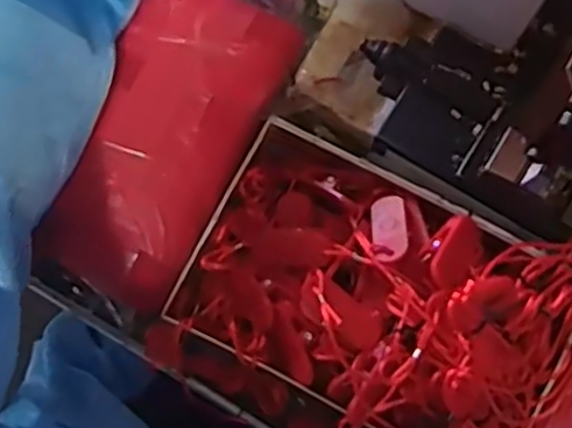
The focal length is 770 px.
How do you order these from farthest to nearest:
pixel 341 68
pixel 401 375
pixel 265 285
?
1. pixel 341 68
2. pixel 265 285
3. pixel 401 375

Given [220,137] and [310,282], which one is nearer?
[310,282]

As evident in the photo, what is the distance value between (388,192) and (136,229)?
0.151 m

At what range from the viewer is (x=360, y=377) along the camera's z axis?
1.323 feet

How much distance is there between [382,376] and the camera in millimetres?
394

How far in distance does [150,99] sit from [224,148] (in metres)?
0.053

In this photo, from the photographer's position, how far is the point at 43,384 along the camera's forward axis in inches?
25.22

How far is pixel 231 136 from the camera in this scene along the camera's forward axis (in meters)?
0.469

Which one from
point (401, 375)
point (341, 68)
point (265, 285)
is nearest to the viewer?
point (401, 375)

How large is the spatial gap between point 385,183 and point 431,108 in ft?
0.171

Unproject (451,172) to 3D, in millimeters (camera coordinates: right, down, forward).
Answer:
(95, -24, 446)

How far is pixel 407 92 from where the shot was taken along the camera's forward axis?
1.511ft

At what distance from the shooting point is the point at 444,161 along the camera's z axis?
44.8 cm

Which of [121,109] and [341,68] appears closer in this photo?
[121,109]

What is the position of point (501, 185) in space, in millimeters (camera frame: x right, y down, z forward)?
(121, -16, 434)

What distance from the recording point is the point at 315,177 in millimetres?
471

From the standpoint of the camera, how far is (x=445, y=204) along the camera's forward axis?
43.8cm

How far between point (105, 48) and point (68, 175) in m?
0.076

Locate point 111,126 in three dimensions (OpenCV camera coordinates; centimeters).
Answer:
(-10.4, -5.2, 45.7)

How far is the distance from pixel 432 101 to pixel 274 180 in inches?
4.14

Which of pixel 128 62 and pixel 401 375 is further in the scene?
pixel 128 62

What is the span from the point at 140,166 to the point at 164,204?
2.7 cm

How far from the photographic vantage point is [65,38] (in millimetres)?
404
